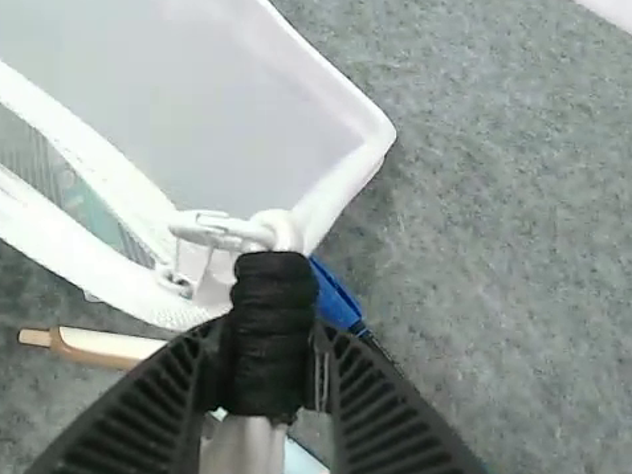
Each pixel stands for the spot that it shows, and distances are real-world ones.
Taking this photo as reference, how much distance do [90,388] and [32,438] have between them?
26mm

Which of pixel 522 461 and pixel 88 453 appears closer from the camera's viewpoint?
pixel 88 453

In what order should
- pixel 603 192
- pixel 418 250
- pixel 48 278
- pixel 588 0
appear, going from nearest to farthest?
pixel 48 278, pixel 418 250, pixel 603 192, pixel 588 0

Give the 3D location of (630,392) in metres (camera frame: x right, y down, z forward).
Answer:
(0.148, 0.073, 0.284)

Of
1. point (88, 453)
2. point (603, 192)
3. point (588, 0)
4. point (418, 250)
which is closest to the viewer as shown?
point (88, 453)

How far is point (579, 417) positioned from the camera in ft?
0.89

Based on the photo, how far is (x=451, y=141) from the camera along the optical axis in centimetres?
33.9

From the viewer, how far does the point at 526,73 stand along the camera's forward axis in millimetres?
380

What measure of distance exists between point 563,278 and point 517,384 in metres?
0.07

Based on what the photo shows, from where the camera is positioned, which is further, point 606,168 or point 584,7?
point 584,7

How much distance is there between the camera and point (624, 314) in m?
0.31

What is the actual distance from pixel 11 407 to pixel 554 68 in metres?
0.36

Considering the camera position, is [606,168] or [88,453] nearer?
[88,453]

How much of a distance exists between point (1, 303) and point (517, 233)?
0.809 ft

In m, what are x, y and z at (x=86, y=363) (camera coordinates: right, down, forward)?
(-0.090, 0.050, 0.236)

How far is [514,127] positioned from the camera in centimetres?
35.5

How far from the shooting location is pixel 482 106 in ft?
1.17

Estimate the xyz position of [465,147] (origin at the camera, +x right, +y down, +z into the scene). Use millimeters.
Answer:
(85, -51, 339)

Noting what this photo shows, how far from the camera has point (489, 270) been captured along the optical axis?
0.988ft

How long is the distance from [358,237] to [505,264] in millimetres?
78

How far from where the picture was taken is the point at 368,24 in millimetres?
370

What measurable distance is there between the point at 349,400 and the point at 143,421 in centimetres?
3.5

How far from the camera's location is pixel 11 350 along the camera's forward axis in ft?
0.76
